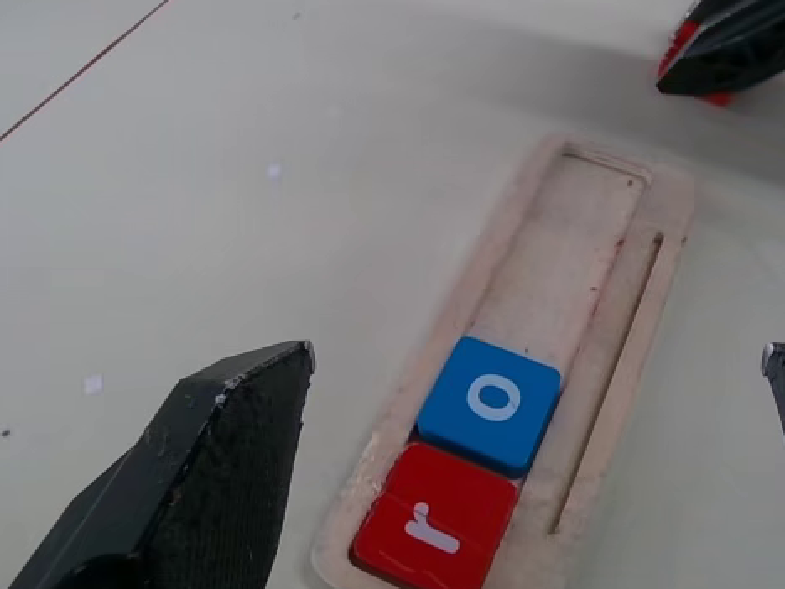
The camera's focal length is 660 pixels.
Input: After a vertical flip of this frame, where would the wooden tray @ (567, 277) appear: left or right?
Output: right
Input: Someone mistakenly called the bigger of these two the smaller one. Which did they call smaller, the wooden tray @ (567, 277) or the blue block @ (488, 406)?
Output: the wooden tray
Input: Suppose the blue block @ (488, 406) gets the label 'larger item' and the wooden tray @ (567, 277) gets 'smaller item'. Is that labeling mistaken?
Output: yes
